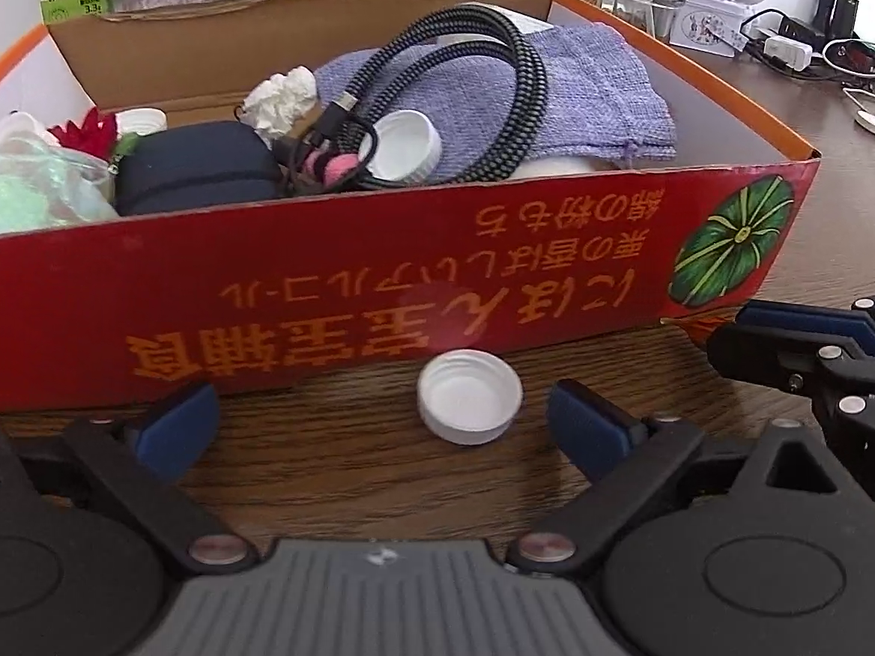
is the crumpled white tissue down or up from the white bottle cap near (470, 397) in the frame Answer: Up
Imagine the robot picked up the crumpled white tissue and placed it at the red cardboard box near (255, 302). Would it have moved the object closer to the camera or farther from the camera? Answer: Closer
Please state whether the red cardboard box near (255, 302) is down or up from the crumpled white tissue in the image frame. Answer: Down
Is the white bottle cap near (470, 397) under 0.57 in across? Return a boolean. Answer: False
versus the red cardboard box near (255, 302), is the purple knitted cloth near (584, 99) farther or closer in camera depth? Answer: Farther
If the robot picked up the purple knitted cloth near (584, 99), which horizontal direction would it need to carry it to reach the red flower? Answer: Left
To bring the red cardboard box near (255, 302) to the white bottle cap near (470, 397), is the motion to the right or to the left in the image? Answer: Right
Keeping the crumpled white tissue where it is, which way must the white bottle cap near (470, 397) be moved to reach it, right or left? Answer: Left
